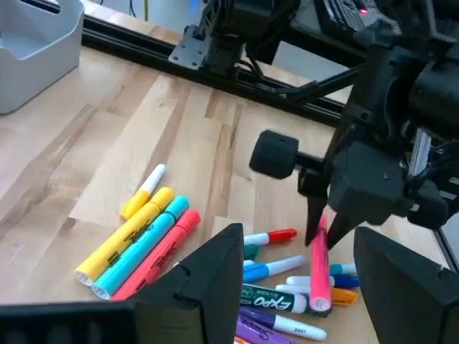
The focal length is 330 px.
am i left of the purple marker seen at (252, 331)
No.
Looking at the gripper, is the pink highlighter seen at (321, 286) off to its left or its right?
Right.
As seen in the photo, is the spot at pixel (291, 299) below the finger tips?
Yes.
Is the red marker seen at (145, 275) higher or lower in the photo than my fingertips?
Lower.
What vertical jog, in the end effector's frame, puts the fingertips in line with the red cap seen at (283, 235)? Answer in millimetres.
119 millimetres down.
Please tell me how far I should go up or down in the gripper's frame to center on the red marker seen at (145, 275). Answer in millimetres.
105 millimetres down.
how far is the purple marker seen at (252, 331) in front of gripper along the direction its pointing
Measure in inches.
4.2 inches.
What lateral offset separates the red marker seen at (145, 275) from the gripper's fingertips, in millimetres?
115 millimetres left.
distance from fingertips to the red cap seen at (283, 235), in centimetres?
24.8 centimetres.
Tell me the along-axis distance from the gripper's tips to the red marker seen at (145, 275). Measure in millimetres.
123 millimetres.
